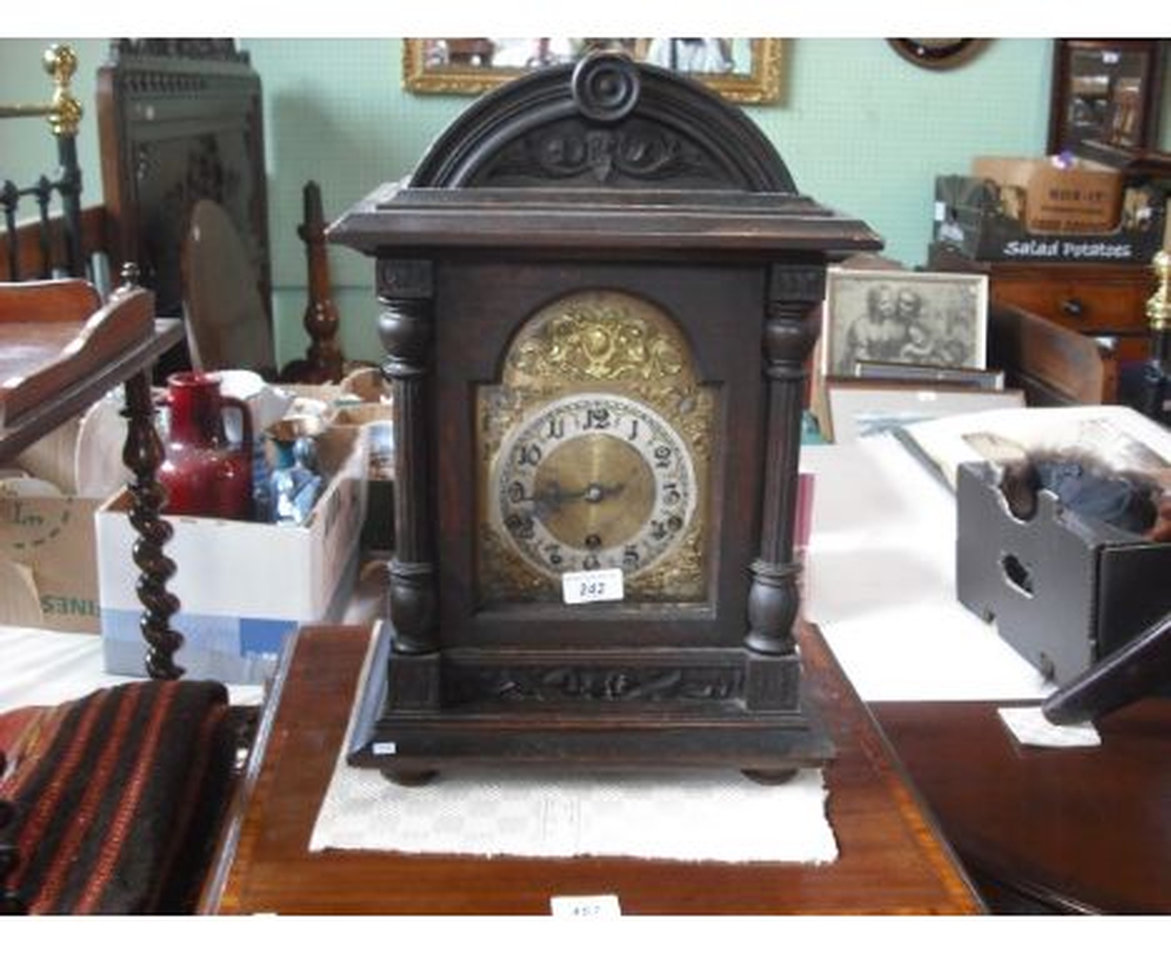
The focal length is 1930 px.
In real life, the oak clock case at pixel [596, 431] is about 42.9 cm long.
The white cloth mat at pixel [581, 817] sits 116.8 cm from the camera.
The clock dial at pixel [594, 454] has a width of 14.2 cm.
The width of the brass dial at pixel [594, 486] is 12.4 cm.
The distance of the clock dial at pixel [594, 454] from the brass dial at pixel [594, 486] is about 2.1 cm.
